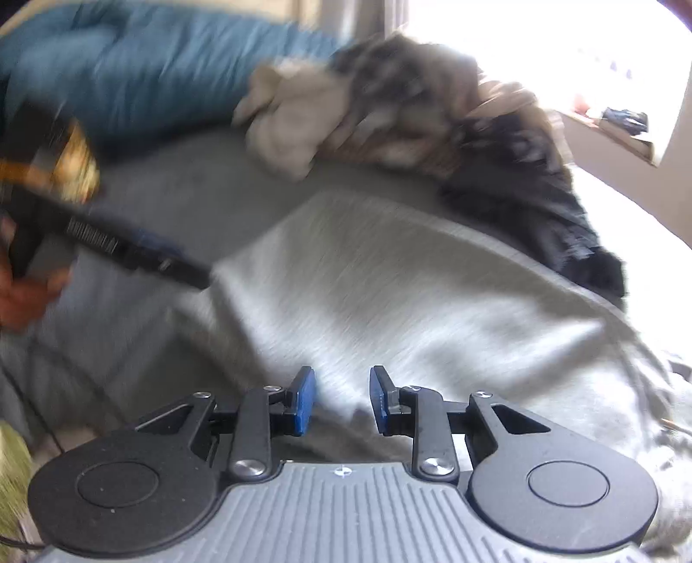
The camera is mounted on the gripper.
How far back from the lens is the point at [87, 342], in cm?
I'd say 22.0 cm.
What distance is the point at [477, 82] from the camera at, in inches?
Maybe 13.2 in.
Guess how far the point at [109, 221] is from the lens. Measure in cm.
13.1 cm from the camera.
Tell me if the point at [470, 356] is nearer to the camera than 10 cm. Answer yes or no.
no
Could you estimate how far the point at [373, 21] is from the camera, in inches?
Somewhere near 46.7 in.
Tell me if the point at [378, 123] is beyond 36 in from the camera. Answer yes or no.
no
